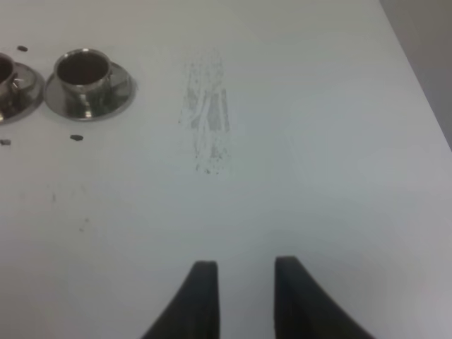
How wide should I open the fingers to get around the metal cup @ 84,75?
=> 4.8 centimetres
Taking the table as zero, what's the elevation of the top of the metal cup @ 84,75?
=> 4.2 centimetres
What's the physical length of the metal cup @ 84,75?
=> 7.3 centimetres
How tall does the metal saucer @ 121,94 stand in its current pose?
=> 2.1 centimetres
